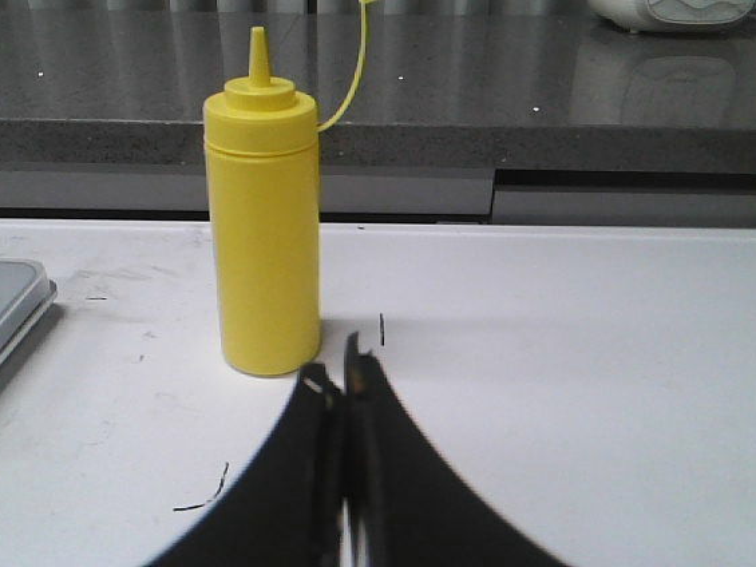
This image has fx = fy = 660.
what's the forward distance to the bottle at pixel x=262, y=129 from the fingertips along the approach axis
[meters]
The bottle at pixel x=262, y=129: 0.227 m.
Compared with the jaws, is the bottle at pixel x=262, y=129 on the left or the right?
Confirmed: left.
